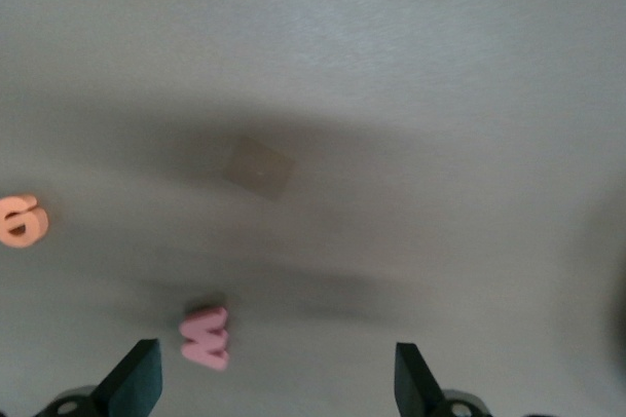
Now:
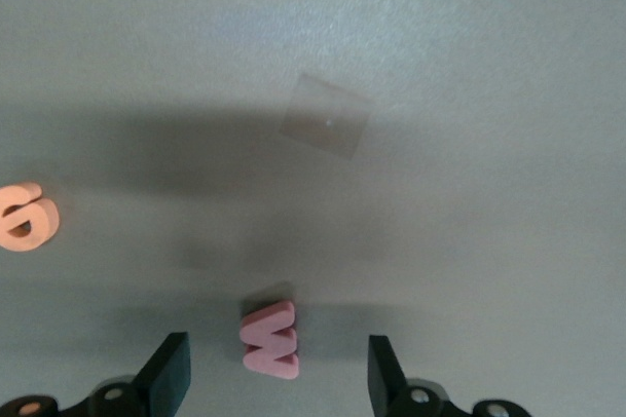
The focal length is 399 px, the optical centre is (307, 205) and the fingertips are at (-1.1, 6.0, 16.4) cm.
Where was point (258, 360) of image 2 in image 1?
[194, 352]
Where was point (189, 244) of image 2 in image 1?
[150, 249]
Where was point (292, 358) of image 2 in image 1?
[222, 354]
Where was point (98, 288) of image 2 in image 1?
[75, 280]
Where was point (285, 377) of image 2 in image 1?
[216, 368]
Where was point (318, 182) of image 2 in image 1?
[250, 216]
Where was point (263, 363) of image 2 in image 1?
[198, 354]
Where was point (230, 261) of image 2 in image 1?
[181, 267]
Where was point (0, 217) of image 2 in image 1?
[3, 219]
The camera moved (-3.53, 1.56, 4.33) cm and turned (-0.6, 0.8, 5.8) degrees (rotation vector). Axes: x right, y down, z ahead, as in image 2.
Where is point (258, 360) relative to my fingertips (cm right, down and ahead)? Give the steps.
Match in image 1: (194, 352)
Lens distortion: small
Corrected for the turn = (194, 352) rotated by (0.6, -0.8, -5.8) degrees = (204, 359)
Shift in x = 204 − 258 = -54 px
Pixels from centre = 204 − 307 = -103 px
Depth = (focal length × move right − pixels from centre × move ahead) ÷ shift = (399 × (-3.53) − (-103) × 4.33) ÷ (-54) = (-1408.47 − (-445.99)) ÷ (-54) = -962.48 ÷ (-54) = 17.8 cm
Right of the camera = (x − centre x) × depth ÷ focal length = (258 − 307) × 17.8 ÷ 399 = -2.2 cm
Down from the camera = (y − centre y) × depth ÷ focal length = (360 − 205) × 17.8 ÷ 399 = 6.9 cm
From the fingertips = (right, down, depth) − fingertips = (-2.2, 6.9, 17.8) − (-1.1, 6.0, 16.4) = (-1.1, 0.9, 1.4) cm
Between the fingers? maybe
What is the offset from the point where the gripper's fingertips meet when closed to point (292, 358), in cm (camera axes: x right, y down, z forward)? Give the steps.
Match in image 1: (222, 354)
Lens distortion: small
Corrected for the turn = (222, 354) rotated by (0.6, -0.8, -5.8) degrees = (232, 358)
Shift in x = 232 − 292 = -60 px
Pixels from centre = 232 − 307 = -75 px
Depth = (focal length × move right − pixels from centre × move ahead) ÷ shift = (399 × (-3.53) − (-75) × 4.33) ÷ (-60) = (-1408.47 − (-324.75)) ÷ (-60) = -1083.72 ÷ (-60) = 18.1 cm
Right of the camera = (x − centre x) × depth ÷ focal length = (292 − 307) × 18.1 ÷ 399 = -0.7 cm
Down from the camera = (y − centre y) × depth ÷ focal length = (358 − 205) × 18.1 ÷ 399 = 6.9 cm
From the fingertips = (right, down, depth) − fingertips = (-0.7, 6.9, 18.1) − (-1.1, 6.0, 16.4) = (0.4, 0.9, 1.7) cm
Between the fingers? maybe
